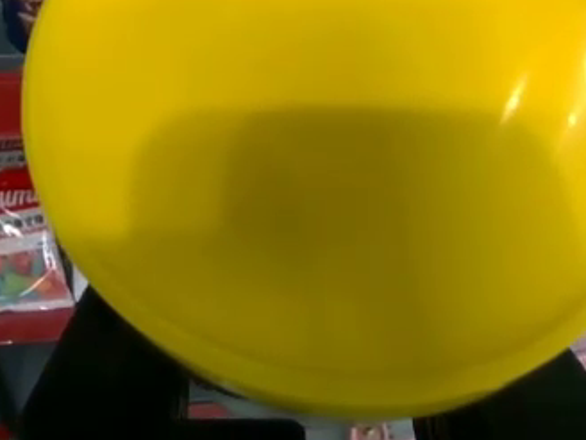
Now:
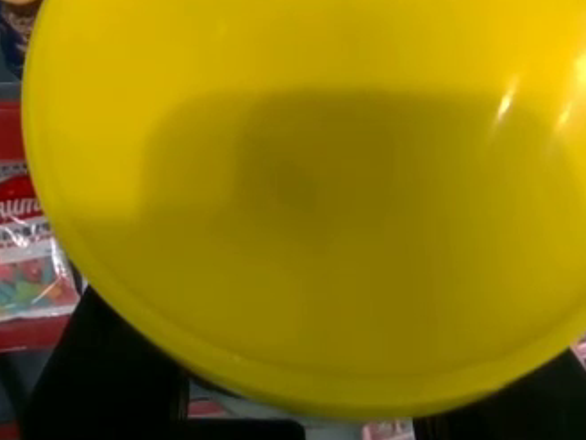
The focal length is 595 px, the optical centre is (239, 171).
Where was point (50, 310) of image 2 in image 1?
[40, 304]
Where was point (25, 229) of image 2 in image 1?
[17, 221]
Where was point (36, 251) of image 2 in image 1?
[27, 243]
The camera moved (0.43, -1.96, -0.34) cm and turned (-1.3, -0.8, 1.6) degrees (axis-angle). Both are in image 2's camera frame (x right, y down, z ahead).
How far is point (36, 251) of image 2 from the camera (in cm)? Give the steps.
Same point in image 1: (27, 243)
Lens distortion: small
Without the rotation = (27, 243) rotated by (1.3, 0.8, -1.6) degrees = (39, 235)
Shift in y = 235 - 251 = -16 px
Pixels from centre = 235 - 171 = 64 px
Depth = (focal length * move down - pixels from centre * move ahead) / shift = (595 * (-1.96) - 64 * (-0.34)) / (-16) = (-1166.2 - (-21.76)) / (-16) = -1144.44 / (-16) = 71.5 cm
